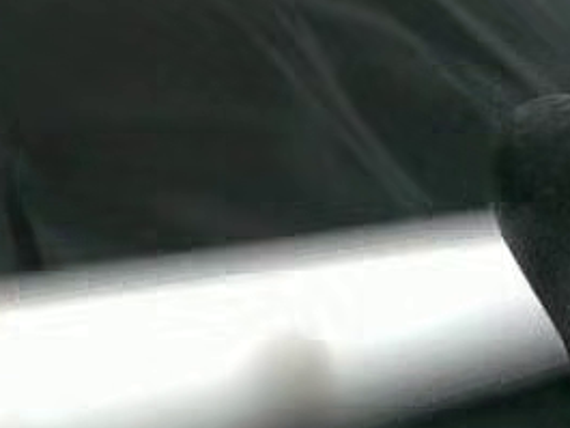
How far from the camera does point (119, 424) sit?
15.1 cm

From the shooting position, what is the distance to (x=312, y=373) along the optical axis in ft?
0.564

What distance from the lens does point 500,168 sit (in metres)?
0.103

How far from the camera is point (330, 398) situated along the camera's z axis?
0.579ft

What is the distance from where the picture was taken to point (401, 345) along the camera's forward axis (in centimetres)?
18.3

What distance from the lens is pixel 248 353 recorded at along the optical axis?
0.164 meters

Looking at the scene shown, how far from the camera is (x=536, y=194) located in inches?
3.72

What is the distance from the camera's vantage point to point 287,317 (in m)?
0.171

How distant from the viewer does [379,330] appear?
181 millimetres
